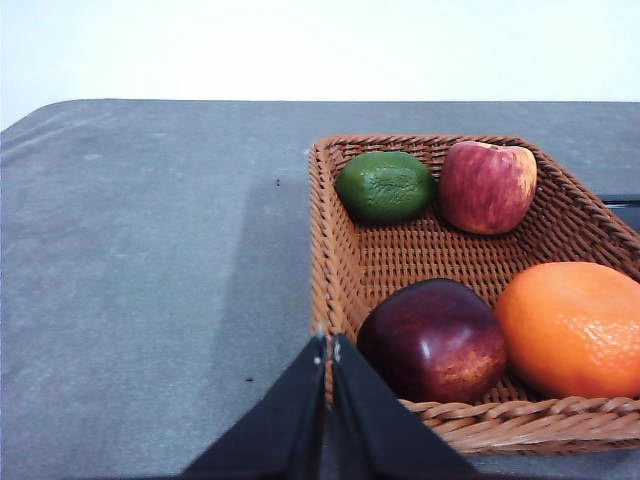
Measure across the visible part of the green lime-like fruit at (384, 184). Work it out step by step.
Real size ≈ 5.6 cm
Opposite edges: (384, 152), (386, 222)
Apparent size = √((386 - 384)² + (222 - 152)²) = 70 px
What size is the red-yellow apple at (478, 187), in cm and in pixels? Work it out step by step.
Real size ≈ 6.9 cm
Opposite edges: (439, 183), (533, 193)
Apparent size = √((533 - 439)² + (193 - 183)²) = 95 px
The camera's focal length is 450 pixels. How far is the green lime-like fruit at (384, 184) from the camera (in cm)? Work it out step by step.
Distance from the camera = focal length · real size / apparent size = 450 · 5.6 / 70 = 36.0 cm
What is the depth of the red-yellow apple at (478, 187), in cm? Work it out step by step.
Distance from the camera = focal length · real size / apparent size = 450 · 6.9 / 95 = 32.7 cm
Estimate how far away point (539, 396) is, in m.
0.234
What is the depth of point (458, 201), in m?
0.345
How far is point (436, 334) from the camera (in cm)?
19.9
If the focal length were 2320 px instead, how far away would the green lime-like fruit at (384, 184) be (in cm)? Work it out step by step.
Distance from the camera = focal length · real size / apparent size = 2320 · 5.6 / 70 = 185.6 cm
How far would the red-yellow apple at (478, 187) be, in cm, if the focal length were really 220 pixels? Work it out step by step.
Distance from the camera = focal length · real size / apparent size = 220 · 6.9 / 95 = 16.0 cm
